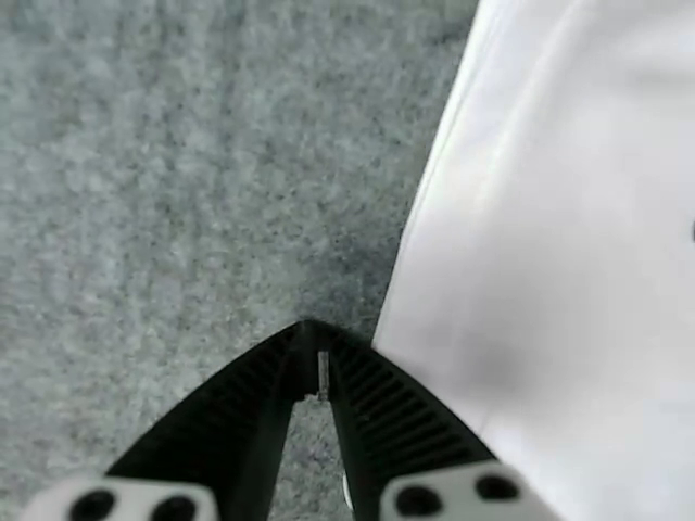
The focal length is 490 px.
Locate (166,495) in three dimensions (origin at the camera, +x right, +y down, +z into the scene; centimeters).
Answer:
(-2.5, 3.5, 7.3)

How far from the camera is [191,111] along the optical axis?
0.347 ft

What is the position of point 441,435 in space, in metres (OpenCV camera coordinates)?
(0.019, 0.032, 0.088)

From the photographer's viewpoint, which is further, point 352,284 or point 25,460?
point 25,460

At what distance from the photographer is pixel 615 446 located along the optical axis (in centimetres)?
13.0

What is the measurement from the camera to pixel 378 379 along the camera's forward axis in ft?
0.342

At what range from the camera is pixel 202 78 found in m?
0.103

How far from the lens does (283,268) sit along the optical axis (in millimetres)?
118

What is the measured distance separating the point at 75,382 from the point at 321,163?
8.7cm

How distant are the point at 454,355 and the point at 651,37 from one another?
7.9 centimetres

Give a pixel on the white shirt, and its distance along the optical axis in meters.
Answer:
(564, 272), 0.115 meters

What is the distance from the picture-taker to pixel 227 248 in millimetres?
117

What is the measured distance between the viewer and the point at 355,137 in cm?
10.7

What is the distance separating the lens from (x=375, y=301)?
121mm

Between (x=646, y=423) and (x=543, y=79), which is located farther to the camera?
(x=646, y=423)

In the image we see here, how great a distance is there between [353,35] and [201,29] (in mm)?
31

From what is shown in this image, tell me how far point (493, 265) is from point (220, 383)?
0.217ft

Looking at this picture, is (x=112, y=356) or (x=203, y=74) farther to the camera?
(x=112, y=356)
